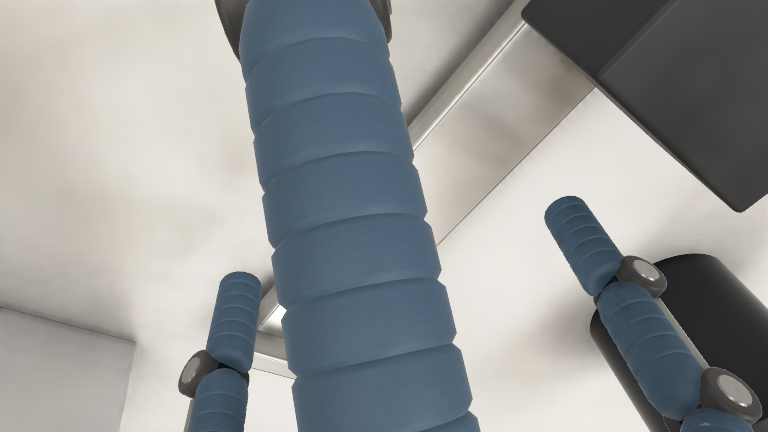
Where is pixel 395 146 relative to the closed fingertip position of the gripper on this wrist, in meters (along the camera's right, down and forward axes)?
(0.002, 0.009, -0.126)

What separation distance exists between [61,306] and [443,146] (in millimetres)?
184

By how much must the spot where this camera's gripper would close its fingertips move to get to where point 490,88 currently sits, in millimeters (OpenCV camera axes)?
(40, -31, 16)

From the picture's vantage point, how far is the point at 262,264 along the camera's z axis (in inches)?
9.57

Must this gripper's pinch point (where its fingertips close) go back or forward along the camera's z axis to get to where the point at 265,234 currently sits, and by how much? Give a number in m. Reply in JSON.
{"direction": "forward", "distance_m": 0.057}

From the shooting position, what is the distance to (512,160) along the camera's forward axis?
0.214 m

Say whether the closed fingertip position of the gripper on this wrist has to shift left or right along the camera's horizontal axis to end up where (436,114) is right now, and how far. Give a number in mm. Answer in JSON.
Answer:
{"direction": "right", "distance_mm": 21}

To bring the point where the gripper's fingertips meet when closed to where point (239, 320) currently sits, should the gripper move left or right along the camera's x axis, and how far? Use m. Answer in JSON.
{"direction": "left", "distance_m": 0.048}

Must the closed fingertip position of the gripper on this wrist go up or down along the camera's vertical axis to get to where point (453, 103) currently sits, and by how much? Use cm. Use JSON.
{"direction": "up", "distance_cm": 2.6}

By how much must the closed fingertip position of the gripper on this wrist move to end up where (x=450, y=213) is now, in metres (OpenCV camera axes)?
(0.030, 0.014, 0.050)

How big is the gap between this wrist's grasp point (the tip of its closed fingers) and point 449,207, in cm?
5.7

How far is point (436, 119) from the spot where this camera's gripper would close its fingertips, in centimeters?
3.6

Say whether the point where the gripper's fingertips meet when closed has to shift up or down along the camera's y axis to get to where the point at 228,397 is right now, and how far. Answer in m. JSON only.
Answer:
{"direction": "down", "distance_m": 0.069}

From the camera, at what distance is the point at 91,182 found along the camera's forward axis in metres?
0.200

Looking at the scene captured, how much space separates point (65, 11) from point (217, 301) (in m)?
0.105

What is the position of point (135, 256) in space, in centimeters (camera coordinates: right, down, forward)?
(-10.7, 1.7, 22.6)

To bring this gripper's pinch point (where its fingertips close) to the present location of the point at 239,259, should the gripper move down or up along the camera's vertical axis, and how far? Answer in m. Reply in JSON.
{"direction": "down", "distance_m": 0.035}

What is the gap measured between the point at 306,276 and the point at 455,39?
6.58 inches

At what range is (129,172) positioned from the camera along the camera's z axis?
20.0 centimetres

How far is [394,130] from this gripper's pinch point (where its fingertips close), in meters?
0.126
